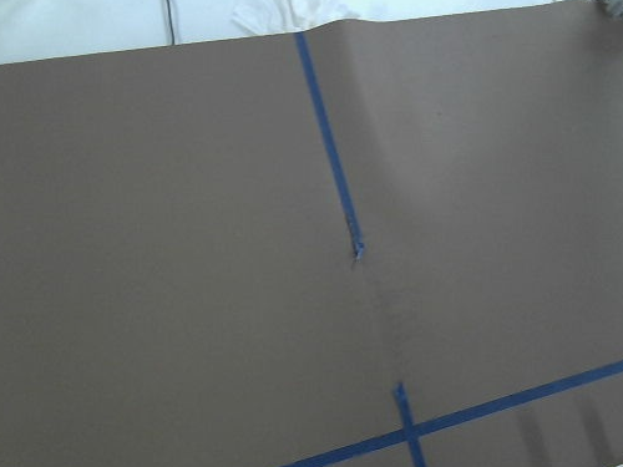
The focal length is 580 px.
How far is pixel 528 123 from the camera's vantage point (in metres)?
0.60

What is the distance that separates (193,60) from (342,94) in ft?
0.48

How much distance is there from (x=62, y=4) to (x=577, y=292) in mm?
633

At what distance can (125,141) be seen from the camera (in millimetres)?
527

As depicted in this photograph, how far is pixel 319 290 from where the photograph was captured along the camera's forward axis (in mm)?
505

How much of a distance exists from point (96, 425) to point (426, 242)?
316 mm

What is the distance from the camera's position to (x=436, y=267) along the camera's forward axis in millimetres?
528

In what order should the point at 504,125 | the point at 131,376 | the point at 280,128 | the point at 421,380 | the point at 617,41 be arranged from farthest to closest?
the point at 617,41 → the point at 504,125 → the point at 280,128 → the point at 421,380 → the point at 131,376

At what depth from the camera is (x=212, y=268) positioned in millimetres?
498

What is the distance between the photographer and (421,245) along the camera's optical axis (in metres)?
0.53

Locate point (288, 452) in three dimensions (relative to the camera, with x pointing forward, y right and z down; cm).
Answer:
(45.5, -1.8, 17.3)

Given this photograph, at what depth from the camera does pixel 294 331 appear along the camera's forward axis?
490 millimetres

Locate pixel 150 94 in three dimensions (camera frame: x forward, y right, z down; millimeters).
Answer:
(547, -148, -129)

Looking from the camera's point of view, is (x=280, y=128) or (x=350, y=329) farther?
(x=280, y=128)

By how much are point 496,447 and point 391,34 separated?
42.0 cm

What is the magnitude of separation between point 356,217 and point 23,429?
316mm

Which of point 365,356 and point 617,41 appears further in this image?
point 617,41

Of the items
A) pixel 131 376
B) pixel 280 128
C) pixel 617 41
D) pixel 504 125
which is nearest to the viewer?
pixel 131 376

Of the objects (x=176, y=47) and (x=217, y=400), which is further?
(x=176, y=47)

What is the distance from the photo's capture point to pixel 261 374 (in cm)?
47.3

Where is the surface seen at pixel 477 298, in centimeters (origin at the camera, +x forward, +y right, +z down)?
(52.3, 15.2, 5.9)

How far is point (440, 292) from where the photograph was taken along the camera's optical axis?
520 millimetres

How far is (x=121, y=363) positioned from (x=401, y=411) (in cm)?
23.0
